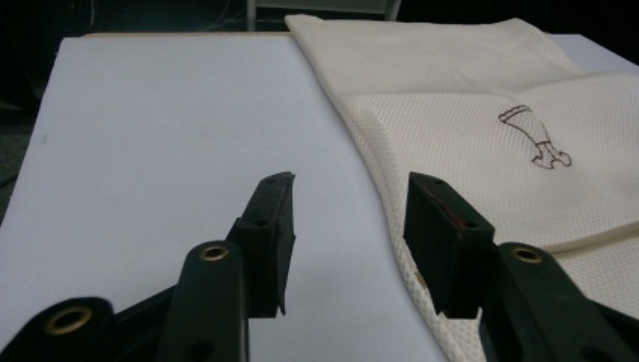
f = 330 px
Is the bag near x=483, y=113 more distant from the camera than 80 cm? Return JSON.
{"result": false}
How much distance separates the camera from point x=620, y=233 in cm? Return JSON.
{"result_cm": 25.6}
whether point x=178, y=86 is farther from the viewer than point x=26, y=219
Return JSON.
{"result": true}
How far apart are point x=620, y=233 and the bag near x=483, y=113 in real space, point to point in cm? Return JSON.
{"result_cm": 15.0}
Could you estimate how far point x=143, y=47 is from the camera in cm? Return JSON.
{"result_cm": 34.3}
